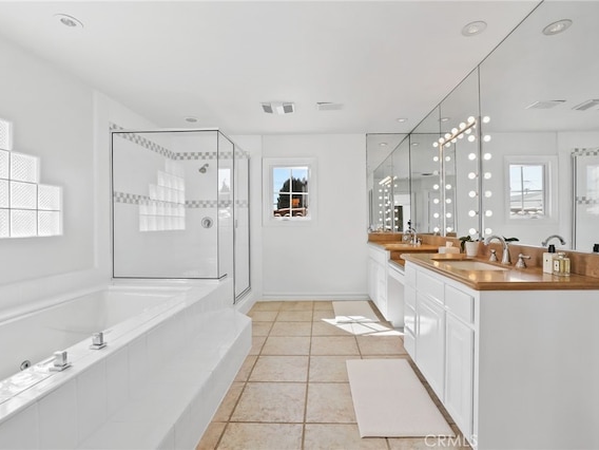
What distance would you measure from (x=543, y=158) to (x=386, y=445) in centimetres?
185

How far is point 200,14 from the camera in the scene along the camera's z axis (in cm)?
208

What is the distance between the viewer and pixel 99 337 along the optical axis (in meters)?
1.61

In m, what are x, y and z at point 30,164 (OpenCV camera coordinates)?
(-2.01, -0.45, 2.57)

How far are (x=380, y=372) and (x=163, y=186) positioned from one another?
330 centimetres

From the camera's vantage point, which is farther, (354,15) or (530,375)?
(354,15)

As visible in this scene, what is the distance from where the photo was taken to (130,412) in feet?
5.08

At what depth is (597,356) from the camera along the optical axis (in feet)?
4.81

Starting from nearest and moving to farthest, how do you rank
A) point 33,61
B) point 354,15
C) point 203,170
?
1. point 354,15
2. point 33,61
3. point 203,170

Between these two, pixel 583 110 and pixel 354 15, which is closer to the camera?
pixel 583 110

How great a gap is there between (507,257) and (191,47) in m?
2.66

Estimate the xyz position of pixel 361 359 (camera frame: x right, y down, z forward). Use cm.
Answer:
(52, 113, 280)

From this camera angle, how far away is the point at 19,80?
248 cm

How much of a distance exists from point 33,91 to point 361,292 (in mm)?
4196

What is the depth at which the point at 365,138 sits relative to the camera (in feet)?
15.9

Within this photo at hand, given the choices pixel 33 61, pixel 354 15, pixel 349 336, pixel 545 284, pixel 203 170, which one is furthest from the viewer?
pixel 203 170

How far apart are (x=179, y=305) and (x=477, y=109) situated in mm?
2759

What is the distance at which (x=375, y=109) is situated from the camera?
3.77 meters

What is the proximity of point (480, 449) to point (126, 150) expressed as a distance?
3862 mm

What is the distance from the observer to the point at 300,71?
283 centimetres

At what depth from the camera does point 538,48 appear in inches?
78.3

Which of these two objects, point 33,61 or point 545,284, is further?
point 33,61

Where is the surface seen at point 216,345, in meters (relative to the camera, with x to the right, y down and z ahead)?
(-0.58, 0.85, 2.40)
